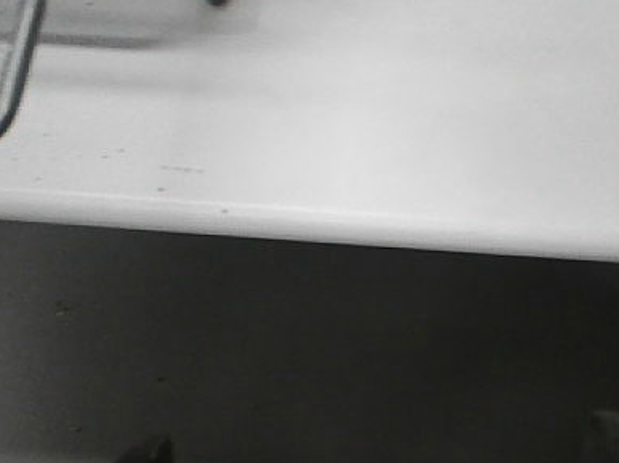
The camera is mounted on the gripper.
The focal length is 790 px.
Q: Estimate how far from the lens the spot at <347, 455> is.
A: 107.0 cm, roughly.
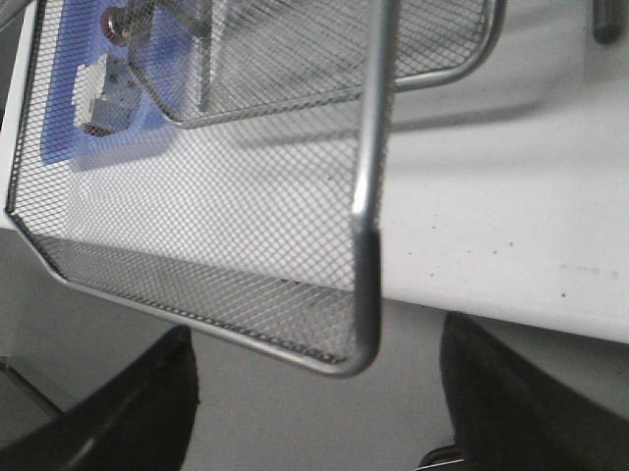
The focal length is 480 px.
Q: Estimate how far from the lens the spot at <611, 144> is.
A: 18.6 cm, roughly.
